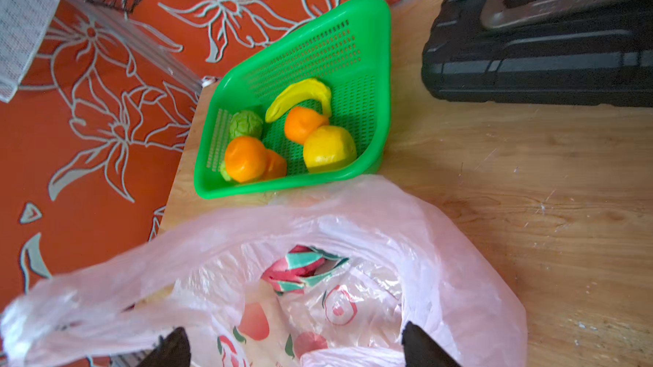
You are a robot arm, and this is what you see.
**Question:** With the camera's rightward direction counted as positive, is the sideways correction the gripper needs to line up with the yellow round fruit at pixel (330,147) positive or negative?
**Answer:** positive

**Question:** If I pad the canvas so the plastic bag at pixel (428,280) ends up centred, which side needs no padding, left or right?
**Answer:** left

